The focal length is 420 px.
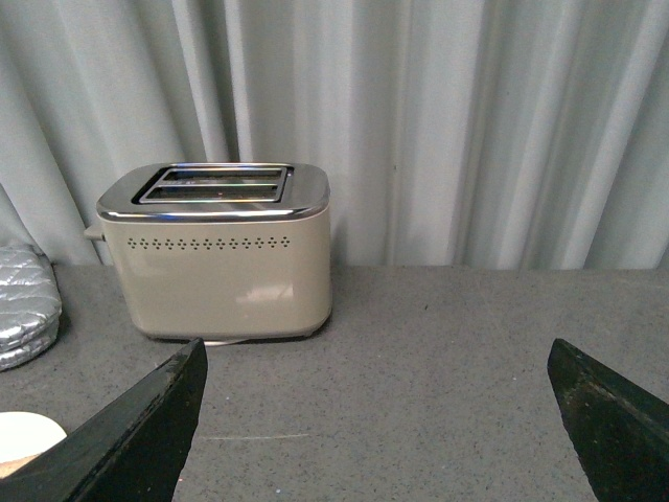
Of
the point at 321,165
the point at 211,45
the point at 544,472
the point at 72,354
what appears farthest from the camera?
the point at 321,165

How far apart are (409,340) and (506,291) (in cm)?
19.1

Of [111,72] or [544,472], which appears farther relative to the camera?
[111,72]

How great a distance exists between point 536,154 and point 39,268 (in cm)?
73.1

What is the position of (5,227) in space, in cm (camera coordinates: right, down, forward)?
(-51.1, -4.4, 63.9)

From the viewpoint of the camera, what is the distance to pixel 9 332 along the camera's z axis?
468mm

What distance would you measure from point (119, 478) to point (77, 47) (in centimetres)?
60.2

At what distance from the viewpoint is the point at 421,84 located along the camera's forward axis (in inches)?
21.83

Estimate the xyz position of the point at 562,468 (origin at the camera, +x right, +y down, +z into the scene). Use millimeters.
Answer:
(204, 190, 368)

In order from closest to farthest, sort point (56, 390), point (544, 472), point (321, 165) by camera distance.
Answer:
point (544, 472), point (56, 390), point (321, 165)

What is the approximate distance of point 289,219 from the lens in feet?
1.39

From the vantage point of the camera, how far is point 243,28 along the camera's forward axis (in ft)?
1.71

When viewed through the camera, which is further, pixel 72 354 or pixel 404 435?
pixel 72 354

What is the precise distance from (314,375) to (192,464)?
0.495 ft

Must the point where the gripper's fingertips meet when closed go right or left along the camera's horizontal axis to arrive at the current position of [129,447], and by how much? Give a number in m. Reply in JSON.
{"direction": "left", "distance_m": 0.042}

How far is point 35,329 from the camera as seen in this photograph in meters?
0.48

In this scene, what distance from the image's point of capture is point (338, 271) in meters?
0.66

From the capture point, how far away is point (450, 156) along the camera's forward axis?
22.82 inches

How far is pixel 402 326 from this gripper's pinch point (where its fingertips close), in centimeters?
45.3

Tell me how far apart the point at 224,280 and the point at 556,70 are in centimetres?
47.8

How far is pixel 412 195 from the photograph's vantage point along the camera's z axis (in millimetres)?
642

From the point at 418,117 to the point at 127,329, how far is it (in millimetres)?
486

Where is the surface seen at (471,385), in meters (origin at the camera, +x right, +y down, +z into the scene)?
(0.149, 0.141, 0.453)

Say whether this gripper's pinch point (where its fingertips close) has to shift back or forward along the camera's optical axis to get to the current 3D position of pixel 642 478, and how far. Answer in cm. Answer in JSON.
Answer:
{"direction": "back", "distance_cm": 2.7}

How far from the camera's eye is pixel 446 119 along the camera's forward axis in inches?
21.96

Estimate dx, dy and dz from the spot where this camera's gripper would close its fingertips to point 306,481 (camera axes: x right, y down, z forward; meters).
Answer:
(-0.033, 0.174, 0.260)

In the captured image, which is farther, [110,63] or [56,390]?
[110,63]
